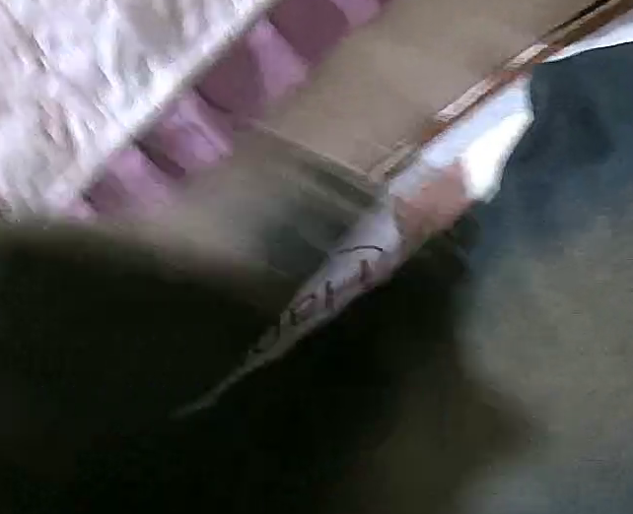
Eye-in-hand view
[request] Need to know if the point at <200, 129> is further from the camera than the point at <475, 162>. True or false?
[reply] true
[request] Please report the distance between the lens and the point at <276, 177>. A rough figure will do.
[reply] 463 mm
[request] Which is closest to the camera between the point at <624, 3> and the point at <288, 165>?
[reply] the point at <624, 3>
